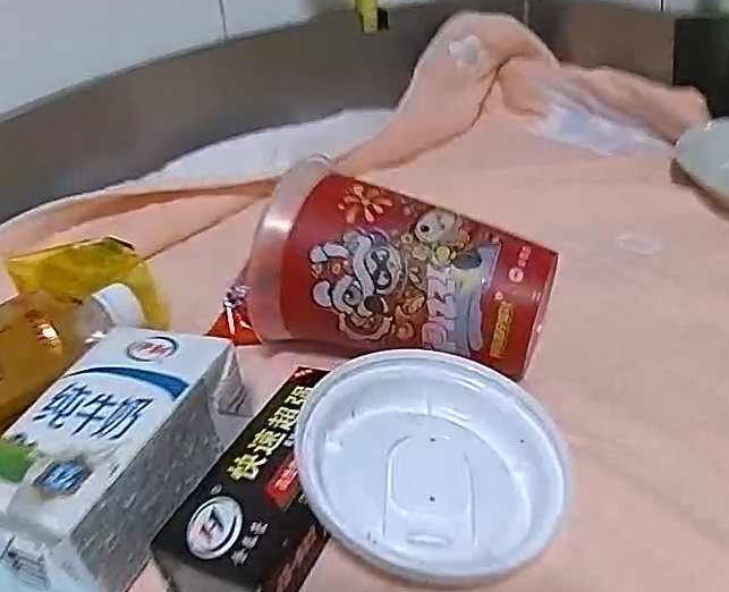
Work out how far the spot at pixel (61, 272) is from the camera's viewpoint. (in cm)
about 35.2 cm
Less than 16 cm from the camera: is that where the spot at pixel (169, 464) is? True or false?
false
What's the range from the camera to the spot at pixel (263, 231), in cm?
about 28.4 cm
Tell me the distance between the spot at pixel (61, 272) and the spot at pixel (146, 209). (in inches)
about 4.5 in
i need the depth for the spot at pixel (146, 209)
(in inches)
about 17.9 in
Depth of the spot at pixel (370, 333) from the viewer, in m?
about 0.286 m
